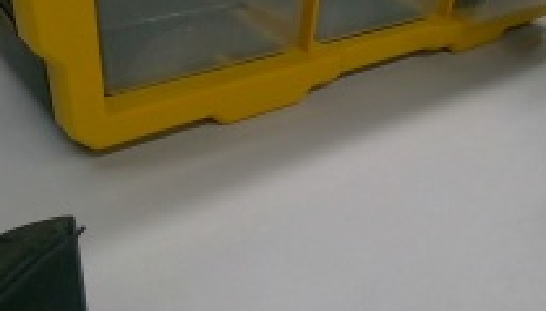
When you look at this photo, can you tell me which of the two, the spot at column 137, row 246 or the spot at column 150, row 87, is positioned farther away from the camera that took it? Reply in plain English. Between the spot at column 137, row 246 and the spot at column 150, row 87, the one lying at greater depth is the spot at column 150, row 87.
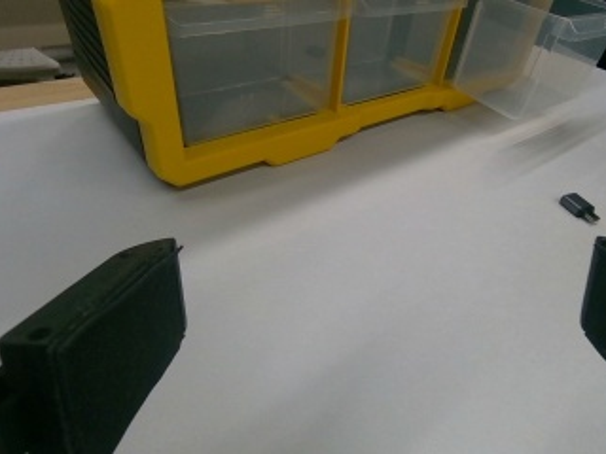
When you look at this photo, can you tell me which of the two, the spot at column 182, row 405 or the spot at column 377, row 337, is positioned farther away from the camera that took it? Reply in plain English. Between the spot at column 182, row 405 and the spot at column 377, row 337, the one lying at greater depth is the spot at column 377, row 337.
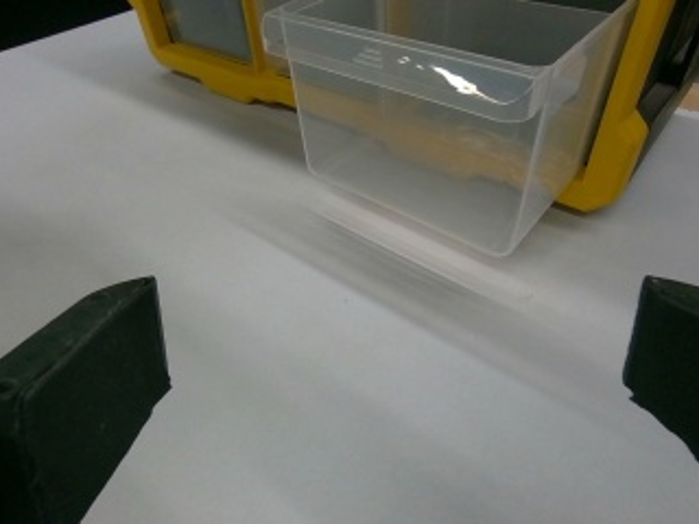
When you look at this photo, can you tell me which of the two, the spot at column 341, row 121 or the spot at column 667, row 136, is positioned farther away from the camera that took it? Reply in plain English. Between the spot at column 341, row 121 and the spot at column 667, row 136, the one lying at greater depth is the spot at column 667, row 136.
